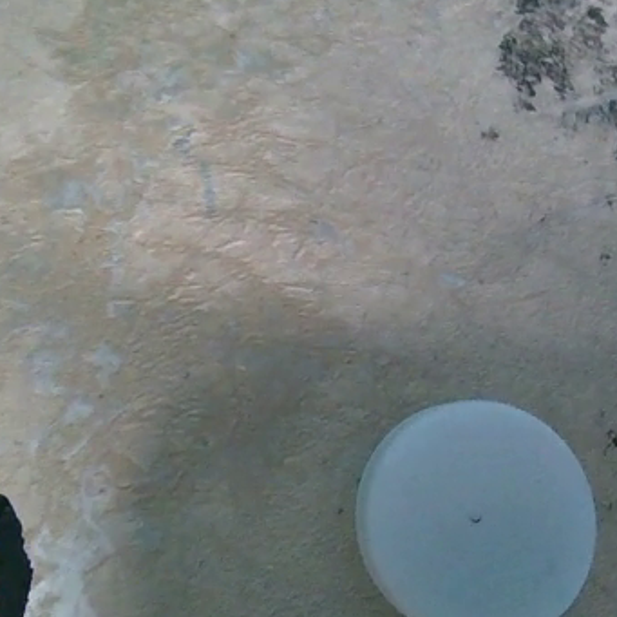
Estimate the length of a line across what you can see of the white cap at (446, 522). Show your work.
True size ≈ 4.0 cm
Edges: (357, 522), (596, 522)
Apparent size = 596 − 357 = 239 px
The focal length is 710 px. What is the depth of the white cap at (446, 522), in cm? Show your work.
Distance = focal length × true size ÷ apparent size = 710 × 4.0 ÷ 239 = 11.9 cm
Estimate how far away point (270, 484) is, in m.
0.12
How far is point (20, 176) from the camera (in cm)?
13.5
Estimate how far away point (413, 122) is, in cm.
14.6
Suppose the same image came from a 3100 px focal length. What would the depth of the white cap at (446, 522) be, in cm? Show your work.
Distance = focal length × true size ÷ apparent size = 3100 × 4.0 ÷ 239 = 51.9 cm
